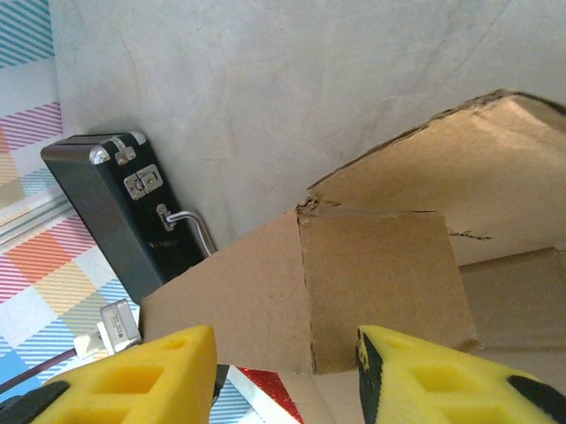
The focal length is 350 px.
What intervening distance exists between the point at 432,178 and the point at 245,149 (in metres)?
0.22

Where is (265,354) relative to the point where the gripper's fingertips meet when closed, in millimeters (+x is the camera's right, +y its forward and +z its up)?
(-6, 20, -11)

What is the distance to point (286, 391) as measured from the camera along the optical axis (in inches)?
18.93

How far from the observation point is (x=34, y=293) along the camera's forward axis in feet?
2.31

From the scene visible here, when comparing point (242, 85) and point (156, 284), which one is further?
point (156, 284)

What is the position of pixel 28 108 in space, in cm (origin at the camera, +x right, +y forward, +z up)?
(-35.7, 49.1, 15.0)

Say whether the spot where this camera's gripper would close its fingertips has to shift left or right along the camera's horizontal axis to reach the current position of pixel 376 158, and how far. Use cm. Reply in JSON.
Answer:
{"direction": "right", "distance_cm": 2.2}

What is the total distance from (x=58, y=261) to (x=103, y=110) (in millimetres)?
468

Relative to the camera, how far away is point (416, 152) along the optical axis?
83 mm

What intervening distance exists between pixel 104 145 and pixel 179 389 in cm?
35.4

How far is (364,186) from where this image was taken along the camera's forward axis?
0.327 feet

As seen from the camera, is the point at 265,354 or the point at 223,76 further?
the point at 223,76

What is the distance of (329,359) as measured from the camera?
3.51 inches

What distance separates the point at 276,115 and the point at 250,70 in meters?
0.04

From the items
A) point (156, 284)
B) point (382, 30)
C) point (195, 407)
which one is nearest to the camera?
point (195, 407)

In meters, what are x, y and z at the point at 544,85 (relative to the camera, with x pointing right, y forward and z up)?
(0.114, 0.148, 0.055)

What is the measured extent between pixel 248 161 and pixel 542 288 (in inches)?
8.83

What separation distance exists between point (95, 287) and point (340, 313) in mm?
798

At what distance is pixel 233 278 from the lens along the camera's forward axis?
0.478ft

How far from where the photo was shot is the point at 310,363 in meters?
0.09

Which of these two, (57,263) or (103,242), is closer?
(103,242)

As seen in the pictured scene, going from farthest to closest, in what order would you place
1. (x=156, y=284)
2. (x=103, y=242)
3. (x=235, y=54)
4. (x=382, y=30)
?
1. (x=103, y=242)
2. (x=156, y=284)
3. (x=235, y=54)
4. (x=382, y=30)

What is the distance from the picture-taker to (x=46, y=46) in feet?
1.39

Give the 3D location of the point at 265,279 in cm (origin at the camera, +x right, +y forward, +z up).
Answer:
(-0.5, 11.9, -2.3)

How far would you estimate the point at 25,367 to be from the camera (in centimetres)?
65.3

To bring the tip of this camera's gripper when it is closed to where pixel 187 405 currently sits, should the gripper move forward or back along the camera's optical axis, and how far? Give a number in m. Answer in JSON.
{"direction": "back", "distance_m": 0.023}

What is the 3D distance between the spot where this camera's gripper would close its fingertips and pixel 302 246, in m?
0.03
